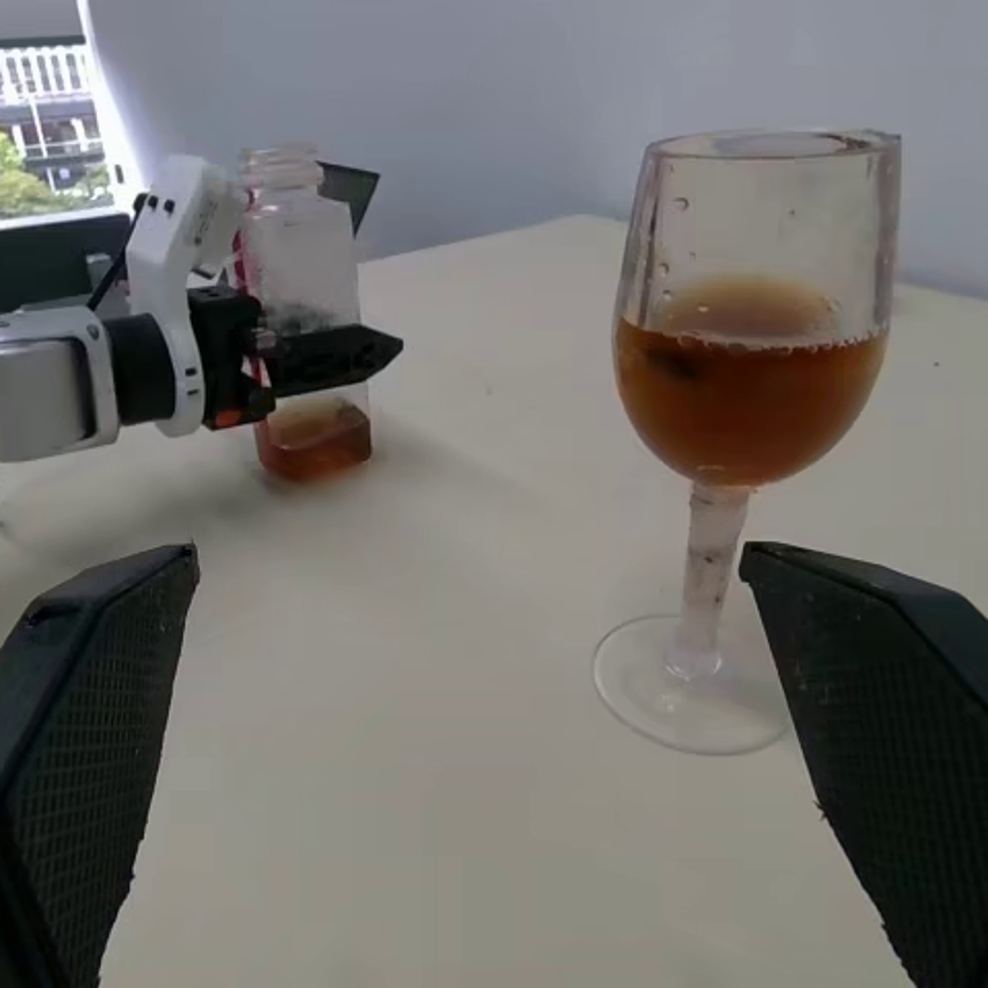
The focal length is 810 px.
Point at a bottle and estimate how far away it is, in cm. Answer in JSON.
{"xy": [297, 266], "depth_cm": 37.2}
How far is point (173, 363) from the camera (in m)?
0.352
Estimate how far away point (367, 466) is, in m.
0.420
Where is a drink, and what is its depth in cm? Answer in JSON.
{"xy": [744, 385], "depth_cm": 19.5}
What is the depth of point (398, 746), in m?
0.253
